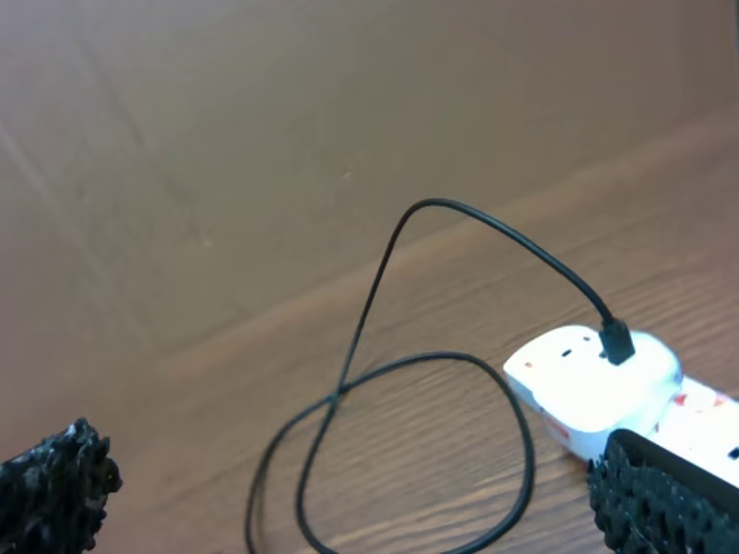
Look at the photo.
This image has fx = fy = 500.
<question>Is the white adapter at pixel (x=596, y=397) less than 3 inches away from the gripper tips or not?</question>
<answer>No</answer>
